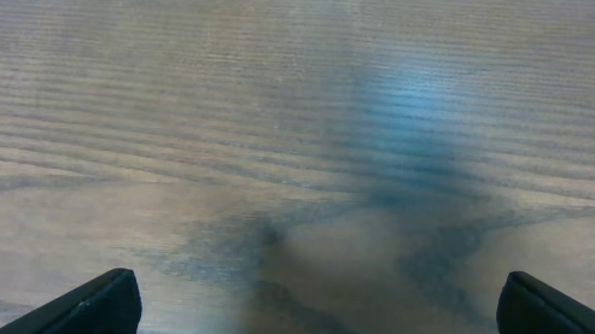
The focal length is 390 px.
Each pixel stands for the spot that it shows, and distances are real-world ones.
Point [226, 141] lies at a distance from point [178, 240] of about 5.6cm.
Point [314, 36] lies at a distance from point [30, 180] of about 17.4cm.
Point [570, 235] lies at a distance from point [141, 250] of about 20.3cm.
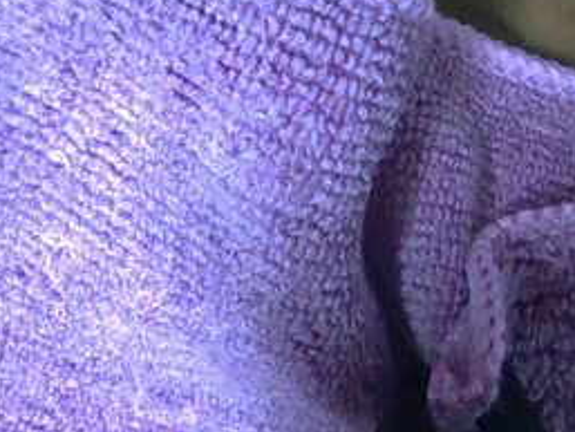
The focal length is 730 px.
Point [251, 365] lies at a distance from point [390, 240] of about 2.6cm.
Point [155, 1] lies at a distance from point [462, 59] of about 4.2cm.
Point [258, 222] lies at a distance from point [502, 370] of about 3.8cm.
